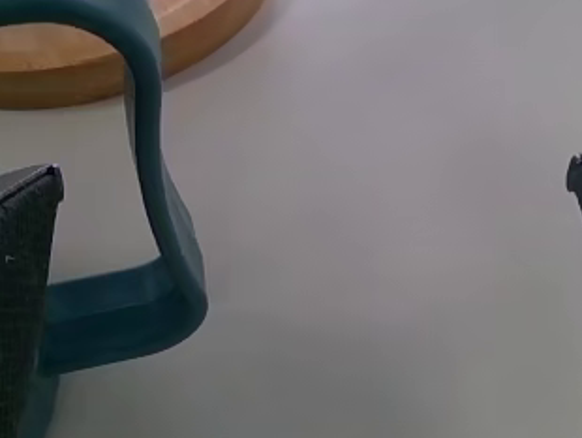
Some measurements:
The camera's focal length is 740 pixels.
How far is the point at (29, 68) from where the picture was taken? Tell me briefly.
I'd estimate 174 mm.
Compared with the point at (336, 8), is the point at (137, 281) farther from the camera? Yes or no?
no
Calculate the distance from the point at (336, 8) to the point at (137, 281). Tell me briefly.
Best guess: 128 mm.
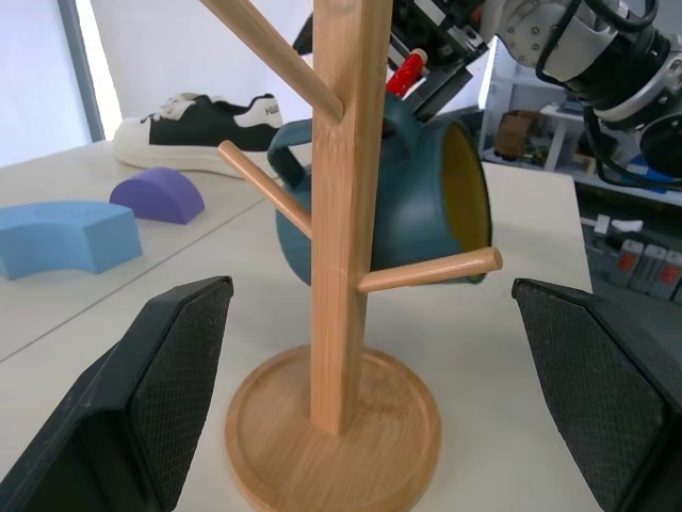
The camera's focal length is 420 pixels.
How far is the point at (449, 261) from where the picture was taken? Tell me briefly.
I'd estimate 152 mm.
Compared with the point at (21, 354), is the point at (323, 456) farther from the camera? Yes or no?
no
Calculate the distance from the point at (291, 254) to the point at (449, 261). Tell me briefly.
Best guess: 89 mm.
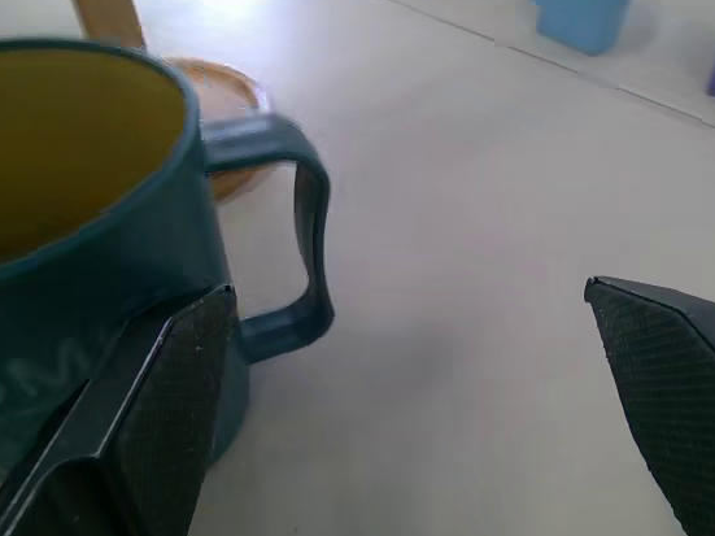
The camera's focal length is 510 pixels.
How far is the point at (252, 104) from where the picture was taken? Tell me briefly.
I'd estimate 268 mm.
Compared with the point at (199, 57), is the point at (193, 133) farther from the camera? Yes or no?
no
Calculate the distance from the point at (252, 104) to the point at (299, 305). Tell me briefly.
Best guess: 161 mm.
